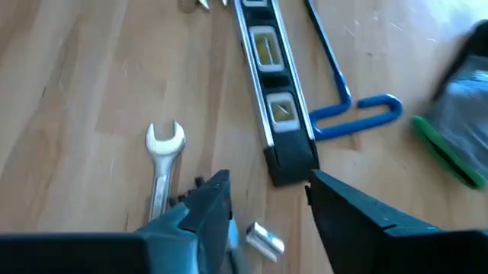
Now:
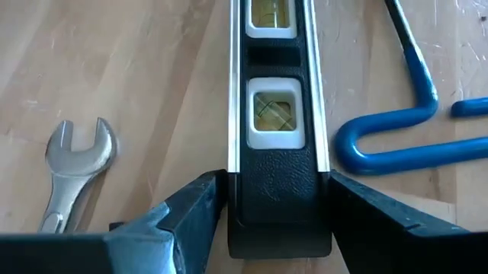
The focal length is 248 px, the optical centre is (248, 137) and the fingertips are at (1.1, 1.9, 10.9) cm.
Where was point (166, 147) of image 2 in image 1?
[214, 134]
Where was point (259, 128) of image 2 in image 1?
[276, 121]
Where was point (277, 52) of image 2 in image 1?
[277, 79]
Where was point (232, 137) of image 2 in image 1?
[266, 127]
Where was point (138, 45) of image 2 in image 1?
[184, 73]
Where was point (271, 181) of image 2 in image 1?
[289, 147]
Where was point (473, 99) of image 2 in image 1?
[367, 97]
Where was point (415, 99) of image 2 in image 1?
[340, 99]
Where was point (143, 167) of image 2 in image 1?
[203, 146]
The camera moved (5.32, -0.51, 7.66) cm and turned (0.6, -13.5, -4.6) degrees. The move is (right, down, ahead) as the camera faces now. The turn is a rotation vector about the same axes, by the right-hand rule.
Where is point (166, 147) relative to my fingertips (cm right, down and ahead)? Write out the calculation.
In image 1: (214, 134)
Lens distortion: small
With the camera's turn undone = (214, 134) rotated by (-0.6, 13.5, 4.6) degrees = (273, 136)
Disparity in x = 273 - 166 = 107 px
Pixels from centre = 273 - 248 = 25 px
Depth = (focal length * move right - pixels from centre * move ahead) / disparity = (248 * 5.32 - 25 * 7.66) / 107 = (1319.36 - 191.5) / 107 = 1127.86 / 107 = 10.5 cm
Right of the camera = (x - centre x) * depth / focal length = (166 - 248) * 10.5 / 248 = -3.5 cm
Down from the camera = (y - centre y) * depth / focal length = (147 - 137) * 10.5 / 248 = 0.4 cm
From the fingertips = (right, down, depth) - fingertips = (-3.5, 0.4, 10.5) - (1.1, 1.9, 10.9) = (-4.6, -1.5, -0.4) cm
If I closed now, would that point be between the fingertips? maybe
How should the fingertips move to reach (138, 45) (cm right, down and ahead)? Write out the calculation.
In image 1: (184, 73)
Lens distortion: small
With the camera's turn undone = (184, 73) rotated by (-0.6, 13.5, 4.6) degrees = (249, 75)
Disparity in x = 249 - 138 = 111 px
Pixels from centre = 249 - 248 = 1 px
Depth = (focal length * move right - pixels from centre * move ahead) / disparity = (248 * 5.32 - 1 * 7.66) / 111 = (1319.36 - 7.66) / 111 = 1311.7 / 111 = 11.8 cm
Right of the camera = (x - centre x) * depth / focal length = (138 - 248) * 11.8 / 248 = -5.2 cm
Down from the camera = (y - centre y) * depth / focal length = (45 - 137) * 11.8 / 248 = -4.4 cm
From the fingertips = (right, down, depth) - fingertips = (-5.2, -4.4, 11.8) - (1.1, 1.9, 10.9) = (-6.3, -6.3, 0.9) cm
If I closed now, would that point be between the fingertips? no
